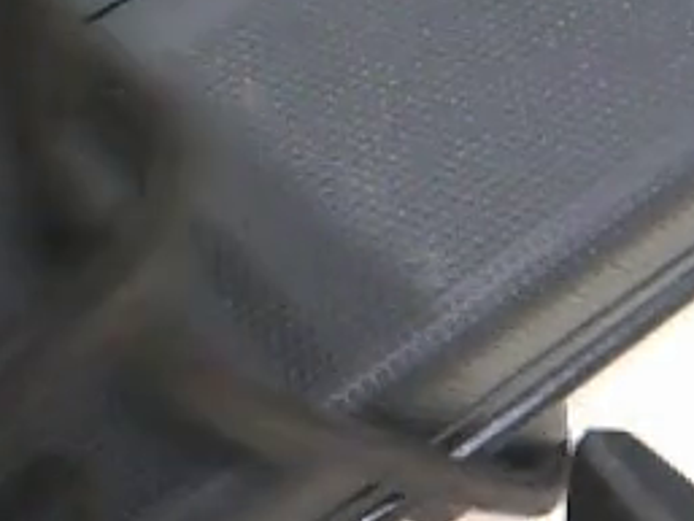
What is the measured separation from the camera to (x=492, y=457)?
0.196m

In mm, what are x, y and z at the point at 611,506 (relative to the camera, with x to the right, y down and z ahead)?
(20, 19, 103)

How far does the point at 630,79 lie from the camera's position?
0.600 ft

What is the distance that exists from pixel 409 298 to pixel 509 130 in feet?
0.092

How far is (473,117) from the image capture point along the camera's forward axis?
18.1cm

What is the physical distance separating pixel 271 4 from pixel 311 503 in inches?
2.81

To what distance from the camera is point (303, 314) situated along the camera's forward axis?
169 millimetres

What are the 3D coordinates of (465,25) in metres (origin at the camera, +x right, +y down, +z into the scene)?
(0.017, -0.033, 0.188)

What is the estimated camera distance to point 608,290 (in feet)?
0.593

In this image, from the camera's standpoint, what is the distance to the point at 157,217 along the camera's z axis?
6.88 inches

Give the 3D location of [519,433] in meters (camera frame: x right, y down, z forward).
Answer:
(0.025, 0.025, 0.196)

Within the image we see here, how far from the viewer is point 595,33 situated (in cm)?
18.6

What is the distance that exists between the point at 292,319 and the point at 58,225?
0.034 m

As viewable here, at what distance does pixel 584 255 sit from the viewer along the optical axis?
174mm

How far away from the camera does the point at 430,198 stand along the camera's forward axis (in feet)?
0.578
